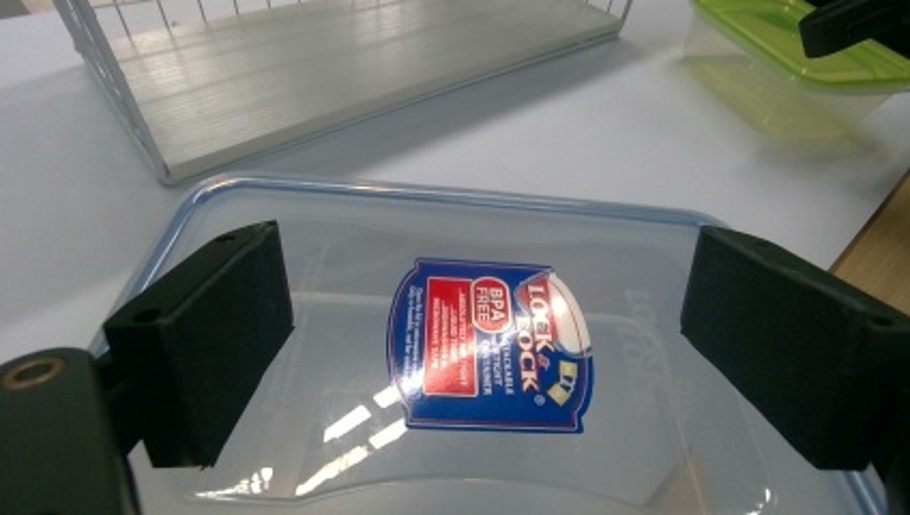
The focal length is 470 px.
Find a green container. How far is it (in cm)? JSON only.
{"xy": [788, 50], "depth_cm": 31.2}
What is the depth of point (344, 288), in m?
0.215
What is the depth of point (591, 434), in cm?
18.2
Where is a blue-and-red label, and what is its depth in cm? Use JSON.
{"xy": [488, 344], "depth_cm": 12.1}
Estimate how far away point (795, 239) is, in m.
0.272
